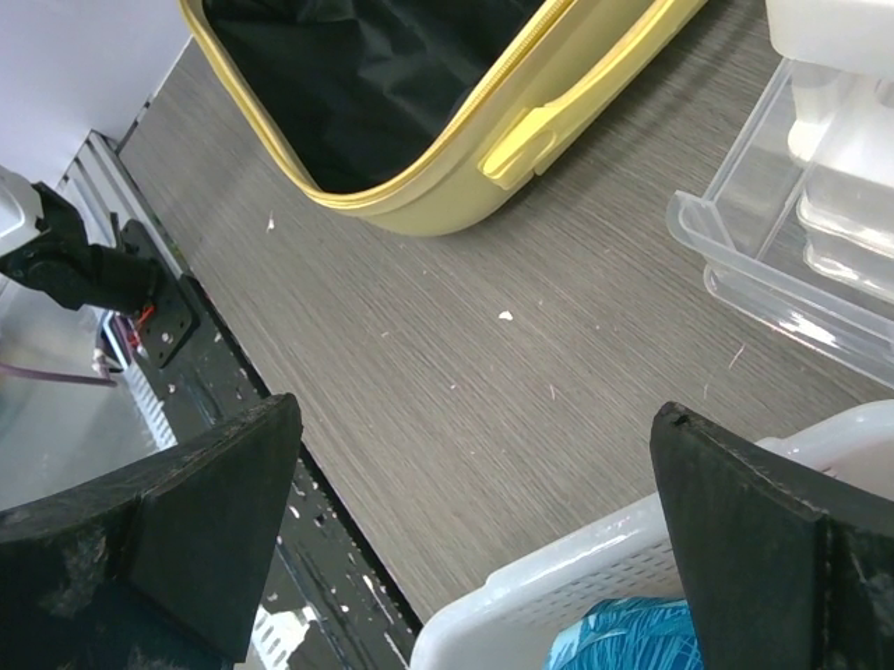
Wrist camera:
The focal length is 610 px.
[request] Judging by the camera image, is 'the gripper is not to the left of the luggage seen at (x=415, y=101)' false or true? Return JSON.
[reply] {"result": "true"}
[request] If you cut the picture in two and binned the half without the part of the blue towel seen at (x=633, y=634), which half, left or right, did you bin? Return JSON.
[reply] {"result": "left"}
